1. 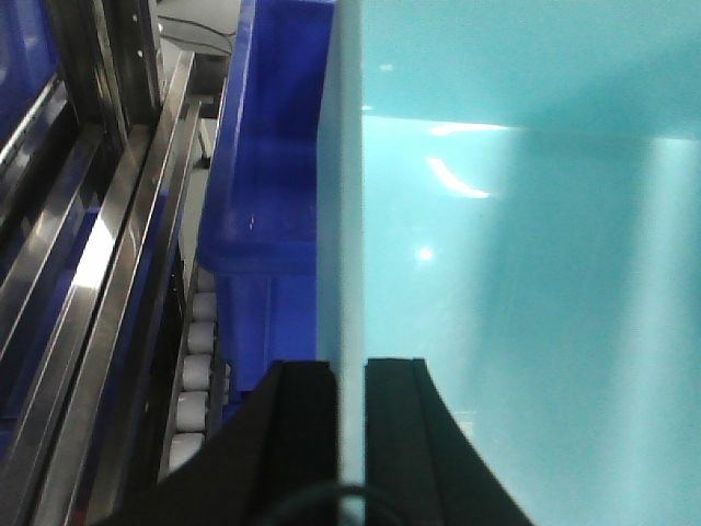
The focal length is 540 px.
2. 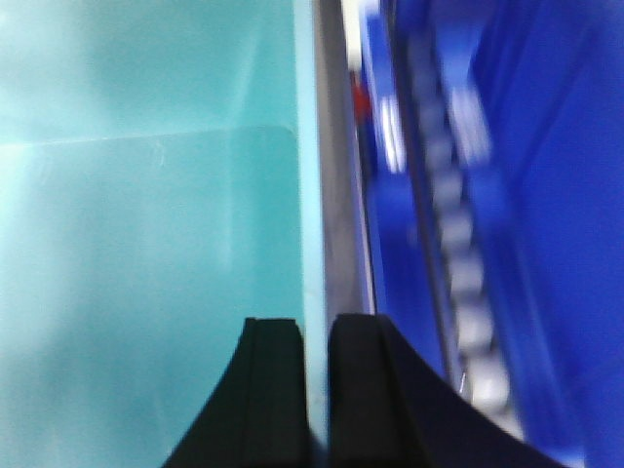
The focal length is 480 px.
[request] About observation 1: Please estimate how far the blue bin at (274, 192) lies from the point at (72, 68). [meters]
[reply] About 0.287 m.
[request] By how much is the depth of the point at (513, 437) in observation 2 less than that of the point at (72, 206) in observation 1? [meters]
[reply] 0.528 m.
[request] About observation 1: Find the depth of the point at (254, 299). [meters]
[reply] About 0.365 m.
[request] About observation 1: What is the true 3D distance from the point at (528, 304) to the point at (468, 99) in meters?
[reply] About 0.092 m.
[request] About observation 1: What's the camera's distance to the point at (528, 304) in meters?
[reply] About 0.221 m.
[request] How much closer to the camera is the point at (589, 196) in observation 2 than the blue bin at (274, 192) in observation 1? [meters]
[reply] 0.396 m.
